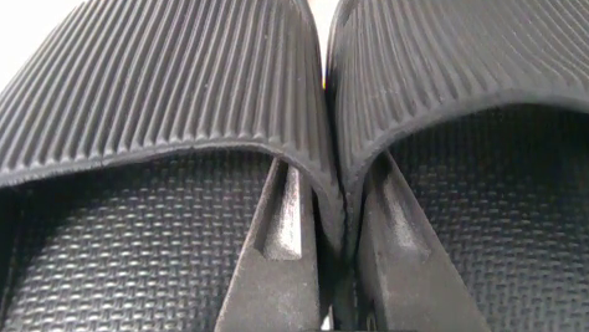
Q1. Guess how far the surface at [472, 184] is from the lens.
A1. 0.117 meters

Q2. How far back from the lens is the surface at [454, 180]?
A2. 0.117 meters

Q3. I'd like the distance from the camera to the surface at [429, 177].
A3. 0.118 meters

Q4. What's the depth to the surface at [518, 164]?
A4. 0.122 meters

Q5. Can you tell if the surface at [438, 159] is more than 0.06 meters away from the camera? (Y/N)
A5. Y

Q6. The surface at [221, 197] — depth?
A6. 0.109 meters

Q7. For this image, determine the depth of the surface at [466, 187].
A7. 0.116 meters

